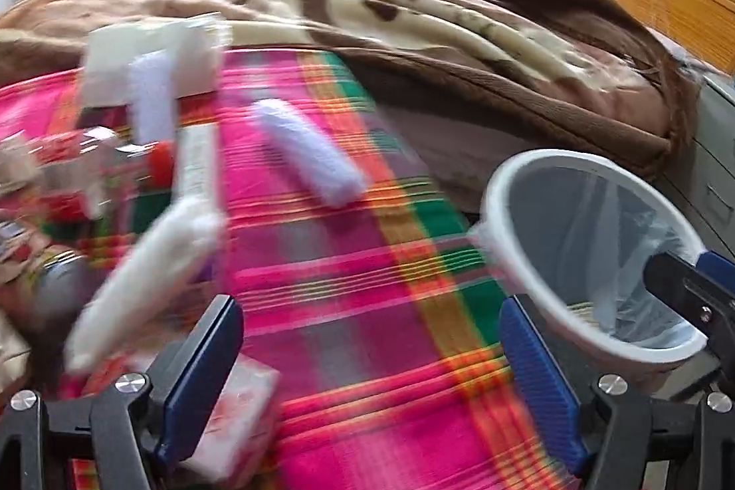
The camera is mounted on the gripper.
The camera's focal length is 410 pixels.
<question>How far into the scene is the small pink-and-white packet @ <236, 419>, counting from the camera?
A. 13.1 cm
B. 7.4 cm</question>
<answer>A</answer>
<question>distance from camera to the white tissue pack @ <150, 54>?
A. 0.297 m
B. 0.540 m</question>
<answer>A</answer>
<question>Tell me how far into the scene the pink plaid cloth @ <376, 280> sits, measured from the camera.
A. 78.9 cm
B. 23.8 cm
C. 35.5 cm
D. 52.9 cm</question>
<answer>B</answer>
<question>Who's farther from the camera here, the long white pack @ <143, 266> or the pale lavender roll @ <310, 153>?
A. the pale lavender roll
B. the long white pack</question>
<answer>A</answer>
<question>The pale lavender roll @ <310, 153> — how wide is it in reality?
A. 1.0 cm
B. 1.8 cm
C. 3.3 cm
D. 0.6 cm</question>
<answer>C</answer>
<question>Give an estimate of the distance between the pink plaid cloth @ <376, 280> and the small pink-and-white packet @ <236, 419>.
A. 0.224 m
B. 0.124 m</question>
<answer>B</answer>
